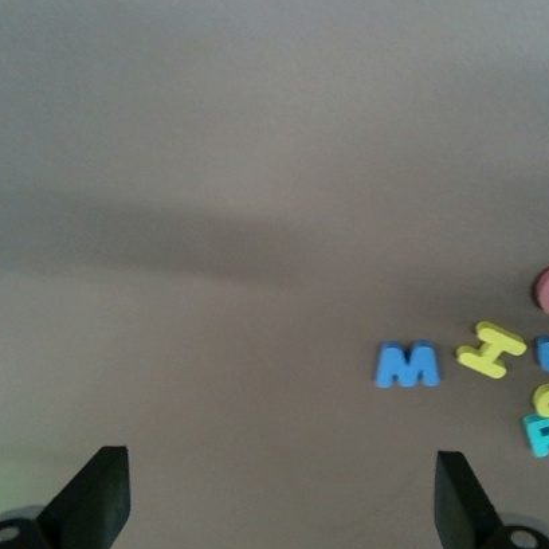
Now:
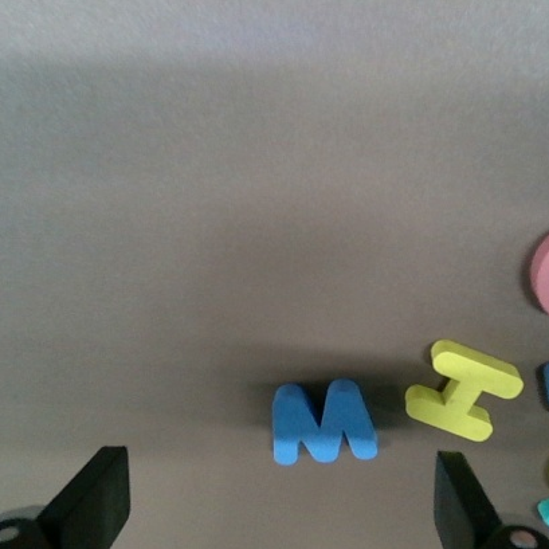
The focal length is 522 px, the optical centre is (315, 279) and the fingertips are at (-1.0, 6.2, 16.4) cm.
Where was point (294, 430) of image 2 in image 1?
[391, 368]
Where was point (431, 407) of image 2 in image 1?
[473, 358]
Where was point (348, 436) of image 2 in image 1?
[423, 373]
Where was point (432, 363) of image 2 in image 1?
[477, 333]
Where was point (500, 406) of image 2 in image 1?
[511, 359]
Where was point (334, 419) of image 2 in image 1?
[416, 363]
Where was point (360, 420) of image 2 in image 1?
[431, 364]
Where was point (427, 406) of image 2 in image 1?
[470, 357]
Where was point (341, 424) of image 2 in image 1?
[420, 366]
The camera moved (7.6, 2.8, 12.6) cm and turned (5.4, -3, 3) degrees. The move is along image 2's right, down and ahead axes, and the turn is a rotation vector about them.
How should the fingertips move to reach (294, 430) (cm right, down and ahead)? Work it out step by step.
Match in image 1: (391, 368)
Lens distortion: small
Without the rotation = (391, 368) rotated by (-5.4, 3, -3) degrees = (427, 416)
Shift in x = 427 - 294 = 133 px
Pixels from centre = 427 - 315 = 112 px
Depth = (focal length × move right - pixels from centre × move ahead) / shift = (522 × 7.6 - 112 × 12.6) / 133 = (3967.2 - 1411.2) / 133 = 2556 / 133 = 19.2 cm
Right of the camera = (x - centre x) × depth / focal length = (294 - 315) × 19.2 / 522 = -0.8 cm
Down from the camera = (y - centre y) × depth / focal length = (430 - 279) × 19.2 / 522 = 5.6 cm
From the fingertips = (right, down, depth) - fingertips = (-0.8, 5.6, 19.2) - (-1.0, 6.2, 16.4) = (0.2, -0.6, 2.8) cm
If I closed now, would that point be between the fingertips? no
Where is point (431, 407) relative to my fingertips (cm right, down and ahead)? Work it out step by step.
Match in image 1: (473, 358)
Lens distortion: small
Without the rotation = (473, 358) rotated by (-5.4, 3, -3) degrees = (512, 402)
Shift in x = 512 - 431 = 81 px
Pixels from centre = 512 - 315 = 197 px
Depth = (focal length × move right - pixels from centre × move ahead) / shift = (522 × 7.6 - 197 × 12.6) / 81 = (3967.2 - 2482.2) / 81 = 1485 / 81 = 18.3 cm
Right of the camera = (x - centre x) × depth / focal length = (431 - 315) × 18.3 / 522 = 4.1 cm
Down from the camera = (y - centre y) × depth / focal length = (407 - 279) × 18.3 / 522 = 4.5 cm
From the fingertips = (right, down, depth) - fingertips = (4.1, 4.5, 18.3) - (-1.0, 6.2, 16.4) = (5.1, -1.7, 1.9) cm
If I closed now, would that point be between the fingertips? no
